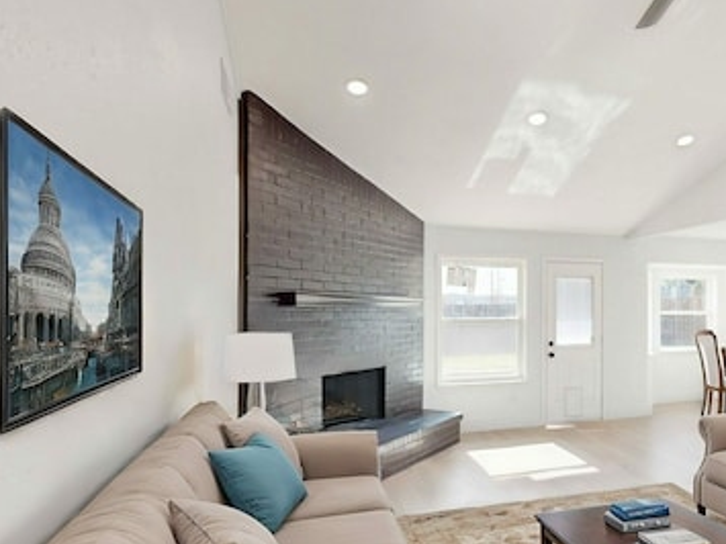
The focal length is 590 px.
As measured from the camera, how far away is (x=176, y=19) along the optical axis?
8.33 ft

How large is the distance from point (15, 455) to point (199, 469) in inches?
31.7

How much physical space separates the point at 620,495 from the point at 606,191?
9.31ft

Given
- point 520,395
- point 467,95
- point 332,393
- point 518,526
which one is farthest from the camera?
point 520,395

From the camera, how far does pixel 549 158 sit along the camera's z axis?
15.8 feet

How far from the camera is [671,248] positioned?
22.3 feet

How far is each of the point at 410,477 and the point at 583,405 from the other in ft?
9.04

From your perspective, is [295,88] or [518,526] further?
[295,88]

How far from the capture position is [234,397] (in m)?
4.01

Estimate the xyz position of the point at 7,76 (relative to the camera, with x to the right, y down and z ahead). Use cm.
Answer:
(-65, -37, 129)

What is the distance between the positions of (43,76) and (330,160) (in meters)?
3.26

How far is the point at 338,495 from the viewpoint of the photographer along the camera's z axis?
2.60m

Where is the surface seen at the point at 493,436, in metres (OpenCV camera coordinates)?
(1.34, 1.68, 5.77)

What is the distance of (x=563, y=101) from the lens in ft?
13.4

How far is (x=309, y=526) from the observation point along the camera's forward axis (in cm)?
229

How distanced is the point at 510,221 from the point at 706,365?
8.83ft

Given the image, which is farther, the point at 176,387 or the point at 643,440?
the point at 643,440

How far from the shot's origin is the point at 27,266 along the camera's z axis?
4.41 ft

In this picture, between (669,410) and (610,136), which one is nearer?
(610,136)

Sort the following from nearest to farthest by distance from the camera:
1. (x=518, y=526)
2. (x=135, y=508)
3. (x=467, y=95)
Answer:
1. (x=135, y=508)
2. (x=518, y=526)
3. (x=467, y=95)

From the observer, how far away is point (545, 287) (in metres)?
6.27

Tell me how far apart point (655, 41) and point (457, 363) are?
368 centimetres

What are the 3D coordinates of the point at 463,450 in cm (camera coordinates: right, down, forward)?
(93, 165, 524)
